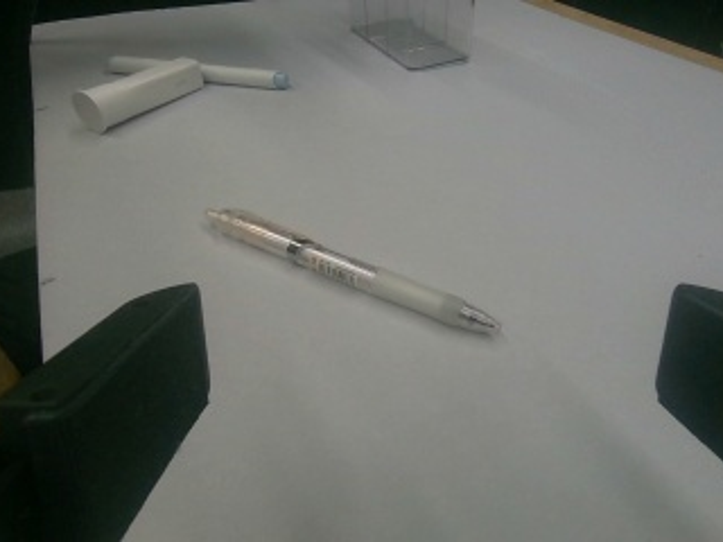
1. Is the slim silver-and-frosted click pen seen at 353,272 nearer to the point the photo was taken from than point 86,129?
yes
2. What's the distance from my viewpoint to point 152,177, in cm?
Somewhere near 27.9 centimetres.
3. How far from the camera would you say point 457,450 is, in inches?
That's 6.2 inches.
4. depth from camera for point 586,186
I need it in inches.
Its depth is about 10.8 inches.
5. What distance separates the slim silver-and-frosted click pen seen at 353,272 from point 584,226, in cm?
Roughly 12.4 centimetres in a straight line.
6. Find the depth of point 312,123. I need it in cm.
It's about 32.8 centimetres away.
